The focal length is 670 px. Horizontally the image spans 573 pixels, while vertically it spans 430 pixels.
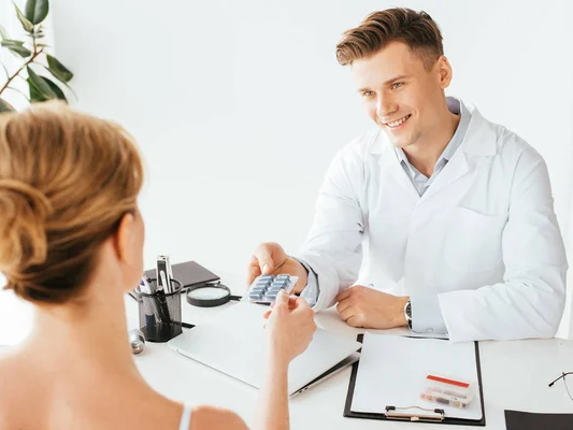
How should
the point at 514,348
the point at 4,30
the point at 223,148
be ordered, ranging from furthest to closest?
the point at 223,148 > the point at 4,30 > the point at 514,348

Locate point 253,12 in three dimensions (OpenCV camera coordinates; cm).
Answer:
(-13, -78, 257)

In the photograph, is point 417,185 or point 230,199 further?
point 230,199

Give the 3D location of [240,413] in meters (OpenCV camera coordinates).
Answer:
(-0.08, 0.33, 1.12)

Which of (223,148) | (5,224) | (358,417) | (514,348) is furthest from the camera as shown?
(223,148)

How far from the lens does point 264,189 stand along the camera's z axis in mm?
2765

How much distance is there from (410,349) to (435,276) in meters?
0.51

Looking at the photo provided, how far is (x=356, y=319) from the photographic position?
1447mm

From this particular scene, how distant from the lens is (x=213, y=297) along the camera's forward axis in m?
1.59

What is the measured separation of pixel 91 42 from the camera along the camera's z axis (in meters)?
2.70

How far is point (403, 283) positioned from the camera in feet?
6.06

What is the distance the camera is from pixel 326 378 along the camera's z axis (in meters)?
1.22

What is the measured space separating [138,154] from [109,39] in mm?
2134

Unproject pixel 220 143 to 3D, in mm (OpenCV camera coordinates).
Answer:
(-269, -293, 2757)

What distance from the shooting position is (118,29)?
2.68m

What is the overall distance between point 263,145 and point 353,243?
3.20ft

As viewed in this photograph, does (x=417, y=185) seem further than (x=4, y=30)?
No

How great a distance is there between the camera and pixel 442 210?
69.3 inches

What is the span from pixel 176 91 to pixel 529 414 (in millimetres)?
2013

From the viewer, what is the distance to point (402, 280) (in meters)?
1.87

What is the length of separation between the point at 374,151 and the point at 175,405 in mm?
1264

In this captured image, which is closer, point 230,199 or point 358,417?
point 358,417

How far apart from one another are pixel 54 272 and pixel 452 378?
0.79 m
